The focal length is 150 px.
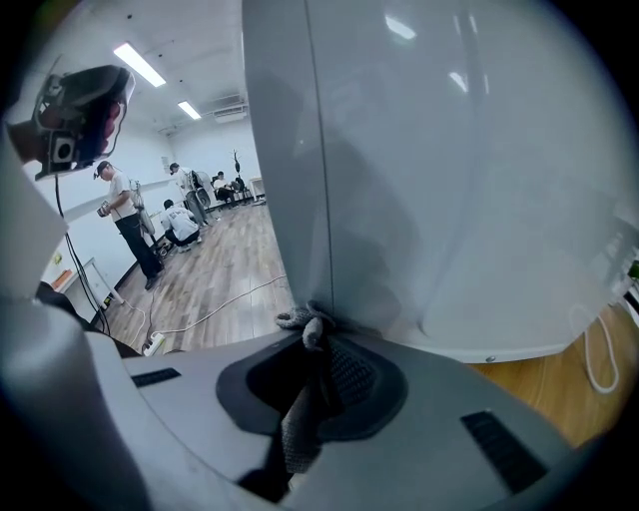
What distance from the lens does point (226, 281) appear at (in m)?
1.409

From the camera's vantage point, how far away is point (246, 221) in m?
2.940

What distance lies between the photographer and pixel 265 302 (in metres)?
1.165

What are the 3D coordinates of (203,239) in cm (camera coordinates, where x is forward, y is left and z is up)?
(244.0, 218.8, 27.8)

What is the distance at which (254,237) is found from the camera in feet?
7.347

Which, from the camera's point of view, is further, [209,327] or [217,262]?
[217,262]

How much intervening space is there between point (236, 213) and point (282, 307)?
3483mm

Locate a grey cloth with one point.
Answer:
(305, 324)

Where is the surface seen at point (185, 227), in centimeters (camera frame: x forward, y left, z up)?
(195.3, 216.5, 43.2)

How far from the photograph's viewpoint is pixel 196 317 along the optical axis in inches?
39.93

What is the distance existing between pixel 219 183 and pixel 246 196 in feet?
3.102

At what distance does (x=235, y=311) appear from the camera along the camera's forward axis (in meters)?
1.087

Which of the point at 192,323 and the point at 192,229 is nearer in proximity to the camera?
the point at 192,323

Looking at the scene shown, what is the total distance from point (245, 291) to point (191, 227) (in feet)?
5.951

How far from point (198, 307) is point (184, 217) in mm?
1774

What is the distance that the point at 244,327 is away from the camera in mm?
966

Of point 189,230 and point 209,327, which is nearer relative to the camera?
point 209,327

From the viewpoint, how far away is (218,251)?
1.979 meters
